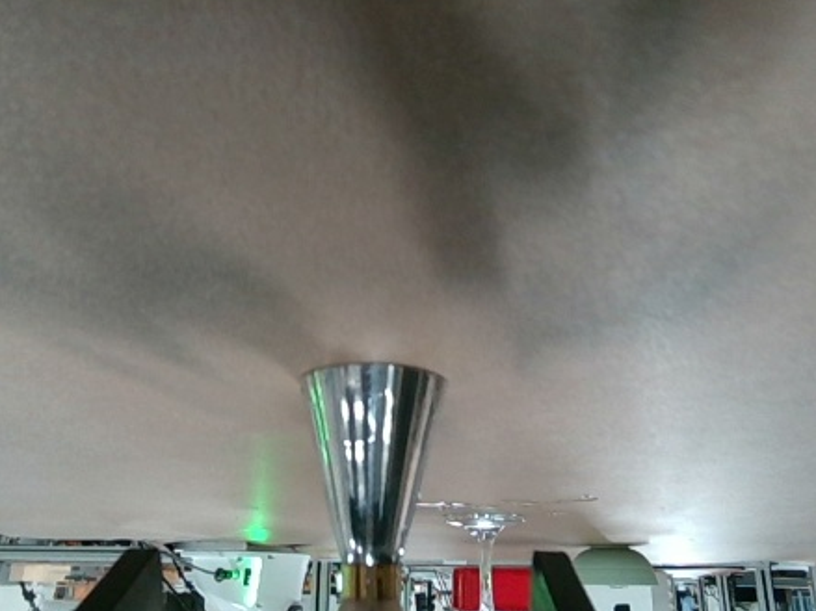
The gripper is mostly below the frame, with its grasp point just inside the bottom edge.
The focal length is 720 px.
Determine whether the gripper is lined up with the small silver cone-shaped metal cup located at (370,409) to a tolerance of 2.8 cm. no
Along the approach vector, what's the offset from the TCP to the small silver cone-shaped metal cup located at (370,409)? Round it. 2 cm
